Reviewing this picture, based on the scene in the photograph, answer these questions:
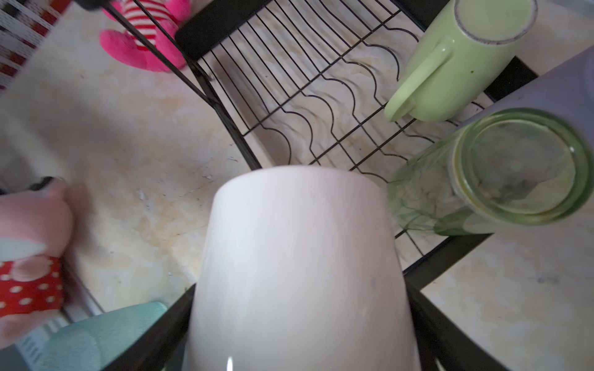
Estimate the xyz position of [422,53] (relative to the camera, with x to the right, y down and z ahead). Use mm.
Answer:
(122, -119, 205)

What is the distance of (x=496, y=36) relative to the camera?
16.4 cm

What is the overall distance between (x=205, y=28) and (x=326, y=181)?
1.153ft

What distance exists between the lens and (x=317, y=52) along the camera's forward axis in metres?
0.301

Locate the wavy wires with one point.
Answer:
[321, 106]

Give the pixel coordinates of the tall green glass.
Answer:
(514, 170)

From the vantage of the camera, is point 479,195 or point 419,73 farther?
point 419,73

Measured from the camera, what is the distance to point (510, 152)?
11.8cm

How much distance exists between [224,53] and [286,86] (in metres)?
0.129

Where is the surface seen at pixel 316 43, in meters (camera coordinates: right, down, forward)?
(0.026, -0.192, 0.307)

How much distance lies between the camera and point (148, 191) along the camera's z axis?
0.338 metres

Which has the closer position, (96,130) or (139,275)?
(139,275)

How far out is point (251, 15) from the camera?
12.96 inches

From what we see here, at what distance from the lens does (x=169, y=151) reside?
343 mm

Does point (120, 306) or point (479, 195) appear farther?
point (120, 306)

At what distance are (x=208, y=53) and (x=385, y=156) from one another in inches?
12.77

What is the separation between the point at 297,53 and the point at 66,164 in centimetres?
44.9

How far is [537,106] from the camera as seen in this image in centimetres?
14.5

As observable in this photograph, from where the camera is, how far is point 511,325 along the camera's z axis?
9.15 inches
